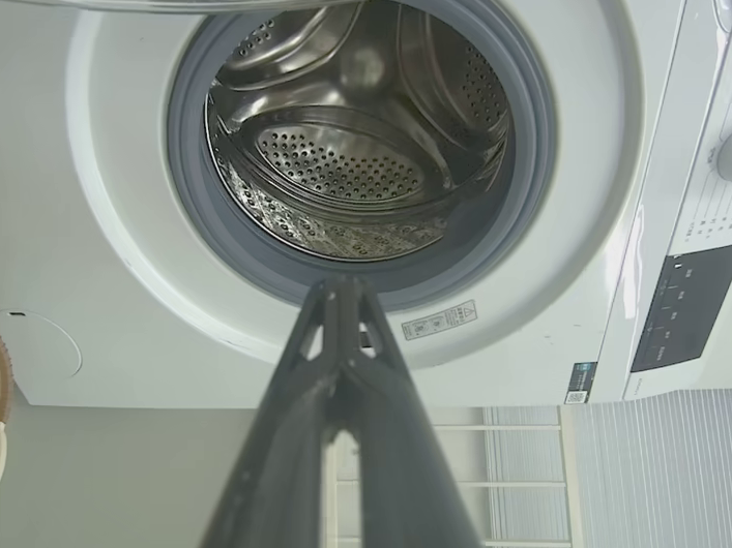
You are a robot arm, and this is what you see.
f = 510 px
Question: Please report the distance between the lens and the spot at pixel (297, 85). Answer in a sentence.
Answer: The spot at pixel (297, 85) is at a depth of 0.787 m.

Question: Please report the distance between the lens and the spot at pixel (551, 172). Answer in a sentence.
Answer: The spot at pixel (551, 172) is at a depth of 0.456 m.

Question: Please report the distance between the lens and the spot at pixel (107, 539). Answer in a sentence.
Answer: The spot at pixel (107, 539) is at a depth of 0.856 m.

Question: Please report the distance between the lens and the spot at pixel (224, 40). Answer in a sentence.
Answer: The spot at pixel (224, 40) is at a depth of 0.405 m.

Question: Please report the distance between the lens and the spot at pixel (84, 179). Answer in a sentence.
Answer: The spot at pixel (84, 179) is at a depth of 0.454 m.

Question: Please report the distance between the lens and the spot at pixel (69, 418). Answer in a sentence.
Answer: The spot at pixel (69, 418) is at a depth of 0.777 m.

